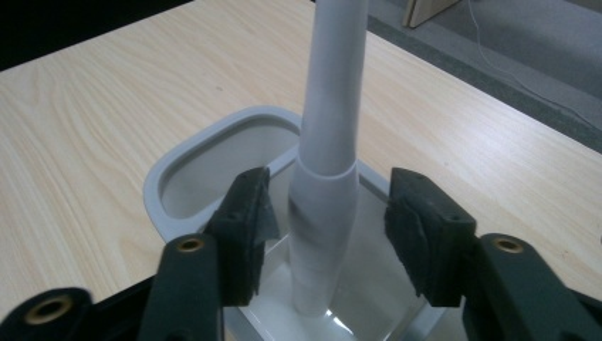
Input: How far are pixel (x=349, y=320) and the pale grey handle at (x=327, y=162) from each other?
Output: 6 inches
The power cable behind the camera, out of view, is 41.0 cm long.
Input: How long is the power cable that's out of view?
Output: The power cable is 41.0 cm long.
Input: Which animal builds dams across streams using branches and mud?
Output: The beaver
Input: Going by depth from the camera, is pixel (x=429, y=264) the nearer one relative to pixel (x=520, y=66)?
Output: Yes
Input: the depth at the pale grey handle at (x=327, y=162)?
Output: 3 inches
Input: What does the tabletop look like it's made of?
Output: Wood or wood-effect laminate
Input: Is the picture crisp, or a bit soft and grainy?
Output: A bit soft and grainy
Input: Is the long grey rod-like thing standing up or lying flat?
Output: Standing upright
